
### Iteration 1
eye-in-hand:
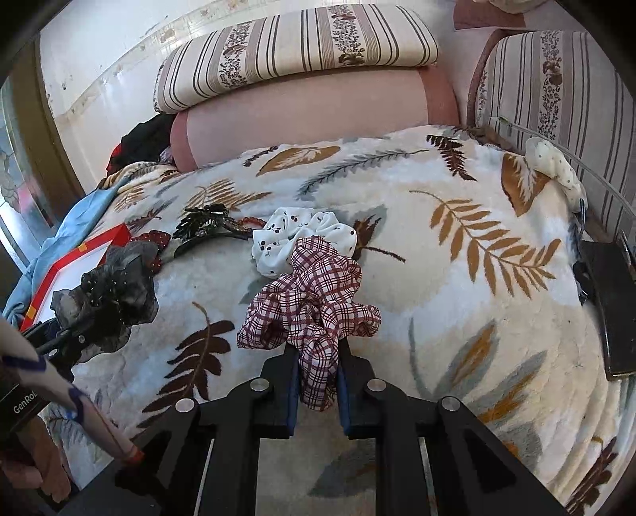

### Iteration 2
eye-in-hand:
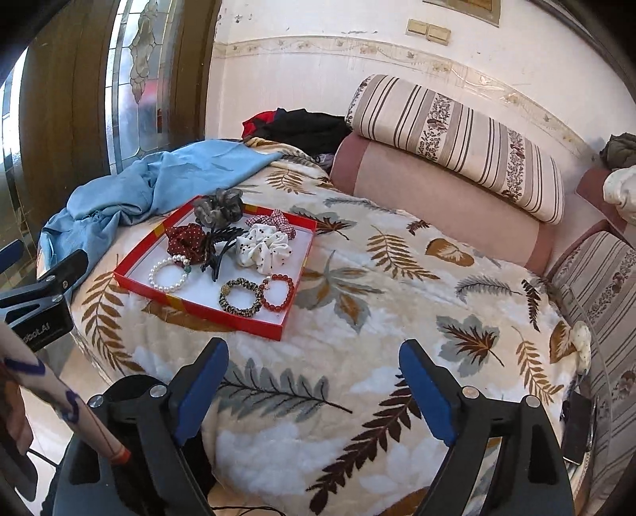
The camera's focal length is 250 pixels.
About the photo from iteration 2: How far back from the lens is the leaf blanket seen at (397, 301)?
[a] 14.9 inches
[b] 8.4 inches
a

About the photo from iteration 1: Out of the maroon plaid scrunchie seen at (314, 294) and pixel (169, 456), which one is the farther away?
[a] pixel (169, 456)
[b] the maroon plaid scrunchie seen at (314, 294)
b

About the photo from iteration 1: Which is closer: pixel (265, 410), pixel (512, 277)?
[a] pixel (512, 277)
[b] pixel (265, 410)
b

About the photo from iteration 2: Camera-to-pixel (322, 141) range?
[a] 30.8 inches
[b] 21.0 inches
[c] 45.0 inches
a

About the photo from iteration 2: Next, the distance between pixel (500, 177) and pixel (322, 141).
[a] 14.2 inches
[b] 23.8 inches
b

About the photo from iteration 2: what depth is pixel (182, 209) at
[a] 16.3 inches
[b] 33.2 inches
a

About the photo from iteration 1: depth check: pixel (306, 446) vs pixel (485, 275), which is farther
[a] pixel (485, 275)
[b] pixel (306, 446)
a

